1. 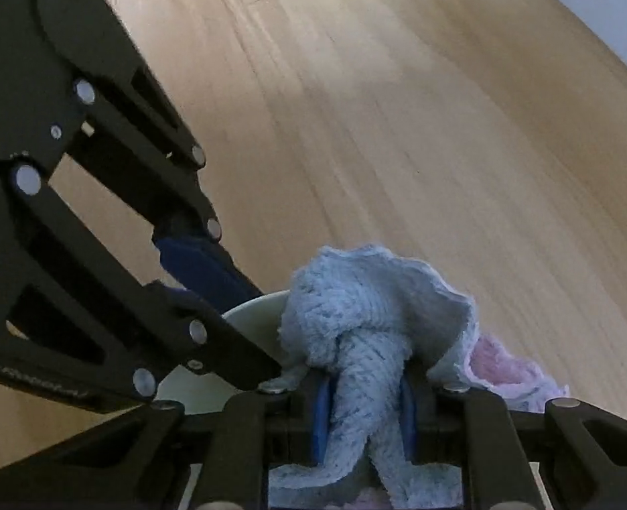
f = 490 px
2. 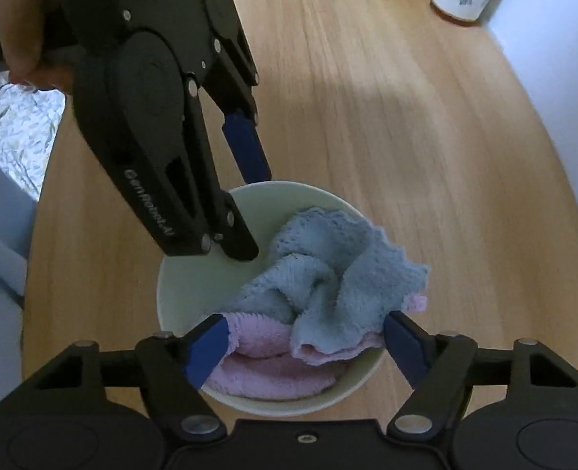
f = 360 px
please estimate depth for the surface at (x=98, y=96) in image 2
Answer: That's 3.0 in.
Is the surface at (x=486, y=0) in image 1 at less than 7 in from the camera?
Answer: No
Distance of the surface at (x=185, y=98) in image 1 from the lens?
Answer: It's roughly 12.8 in from the lens.
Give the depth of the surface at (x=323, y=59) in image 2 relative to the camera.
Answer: Roughly 11.4 in from the viewpoint.
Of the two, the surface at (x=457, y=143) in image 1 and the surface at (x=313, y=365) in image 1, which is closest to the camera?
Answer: The surface at (x=313, y=365) in image 1 is closer to the camera.
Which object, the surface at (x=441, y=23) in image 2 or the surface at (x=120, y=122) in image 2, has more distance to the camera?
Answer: My answer is the surface at (x=441, y=23) in image 2.
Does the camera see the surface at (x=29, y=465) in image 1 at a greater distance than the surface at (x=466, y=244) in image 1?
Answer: No
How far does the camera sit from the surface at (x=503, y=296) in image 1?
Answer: 9.6 in or so.
